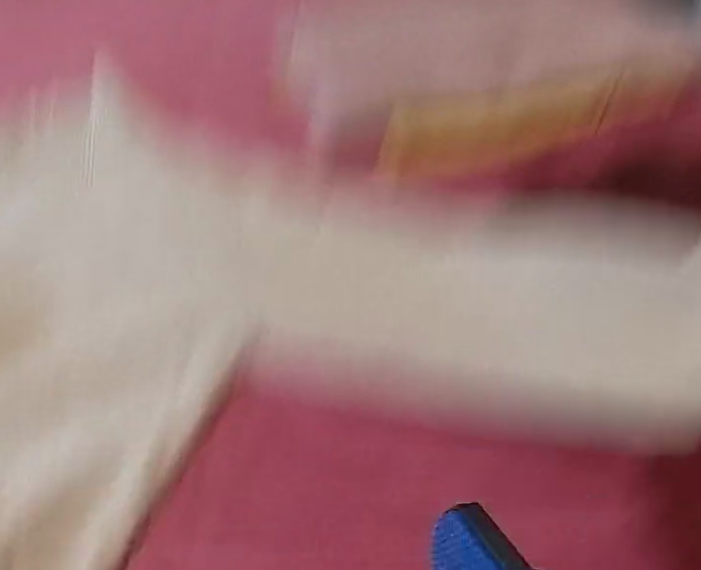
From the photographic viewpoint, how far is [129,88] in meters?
0.770

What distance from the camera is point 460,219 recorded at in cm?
52.4

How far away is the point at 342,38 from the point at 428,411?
18.89 inches

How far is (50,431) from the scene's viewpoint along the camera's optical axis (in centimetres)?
39.4

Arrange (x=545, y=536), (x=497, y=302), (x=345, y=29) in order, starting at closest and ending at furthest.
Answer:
(x=545, y=536) < (x=497, y=302) < (x=345, y=29)

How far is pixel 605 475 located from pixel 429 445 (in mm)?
122

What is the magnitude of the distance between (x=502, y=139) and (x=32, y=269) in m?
0.480

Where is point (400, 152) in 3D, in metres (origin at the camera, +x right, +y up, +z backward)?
(0.052, 0.129, -0.585)

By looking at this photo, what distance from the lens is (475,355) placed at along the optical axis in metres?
0.426

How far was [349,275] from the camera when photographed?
1.592 feet

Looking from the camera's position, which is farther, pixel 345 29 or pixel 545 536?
pixel 345 29

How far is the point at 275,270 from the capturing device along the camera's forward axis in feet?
1.625

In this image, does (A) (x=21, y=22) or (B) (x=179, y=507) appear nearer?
(B) (x=179, y=507)

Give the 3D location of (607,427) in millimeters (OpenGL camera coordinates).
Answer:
(181, -90, -379)

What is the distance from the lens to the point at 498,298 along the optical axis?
46.0cm

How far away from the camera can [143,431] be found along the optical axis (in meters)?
0.392

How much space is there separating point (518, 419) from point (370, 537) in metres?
0.126

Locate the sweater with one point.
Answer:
(7,354)
